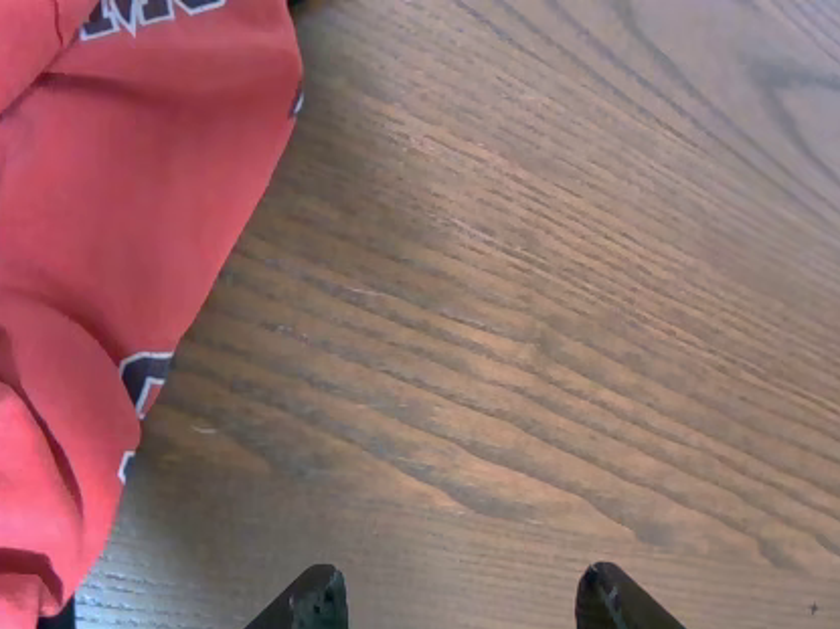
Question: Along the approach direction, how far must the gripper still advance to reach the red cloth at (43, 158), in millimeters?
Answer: 106 millimeters along the approach axis.

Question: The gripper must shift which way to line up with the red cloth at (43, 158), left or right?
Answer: left

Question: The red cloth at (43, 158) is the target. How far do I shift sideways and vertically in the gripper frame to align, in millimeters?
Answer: It's 110 millimeters to the left and 46 millimeters up.

